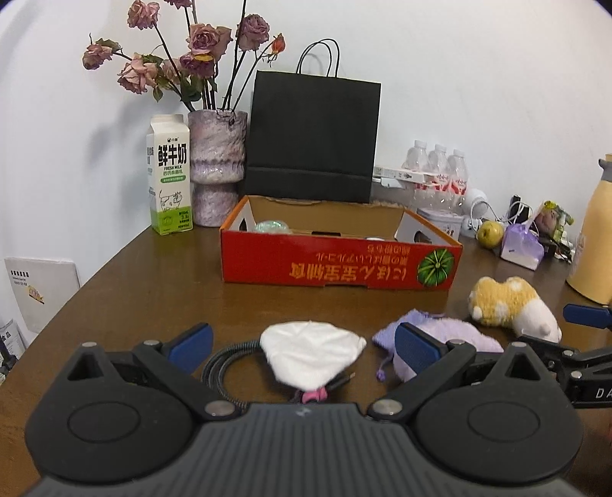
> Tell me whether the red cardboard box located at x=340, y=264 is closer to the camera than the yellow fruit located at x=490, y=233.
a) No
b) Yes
b
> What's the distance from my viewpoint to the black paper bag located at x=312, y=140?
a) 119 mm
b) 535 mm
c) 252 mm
b
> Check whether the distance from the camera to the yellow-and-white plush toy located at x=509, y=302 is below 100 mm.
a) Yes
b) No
b
